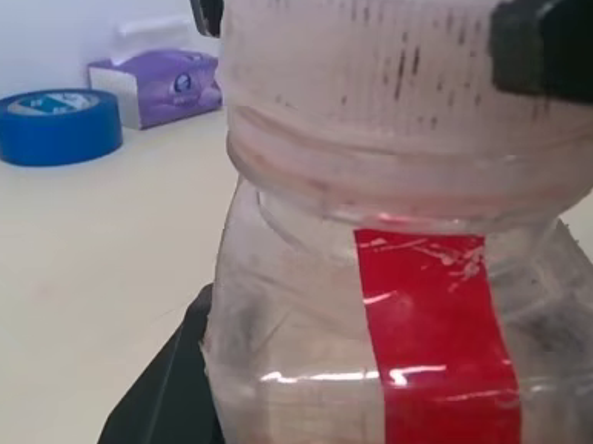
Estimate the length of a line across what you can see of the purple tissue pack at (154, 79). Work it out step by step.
Real size: about 8.0 cm
Opposite edges: (149, 51), (163, 123)
Size in the image = sqrt((163 - 149)^2 + (123 - 51)^2) = 73 px
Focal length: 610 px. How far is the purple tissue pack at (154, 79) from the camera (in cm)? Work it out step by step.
Distance from the camera = focal length * real size / size in the image = 610 * 8.0 / 73 = 66.8 cm
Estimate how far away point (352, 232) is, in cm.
6.1
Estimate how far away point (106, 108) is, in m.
0.576
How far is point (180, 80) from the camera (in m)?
0.658
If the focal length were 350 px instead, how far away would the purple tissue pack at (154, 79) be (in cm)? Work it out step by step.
Distance from the camera = focal length * real size / size in the image = 350 * 8.0 / 73 = 38.4 cm
